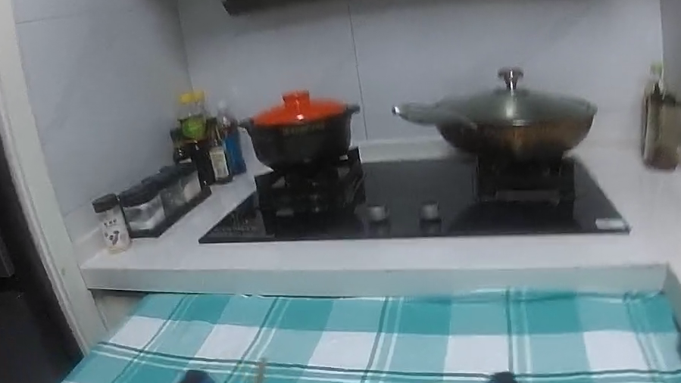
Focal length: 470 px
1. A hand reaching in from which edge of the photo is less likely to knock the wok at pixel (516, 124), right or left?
left
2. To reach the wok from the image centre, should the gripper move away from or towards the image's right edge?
towards
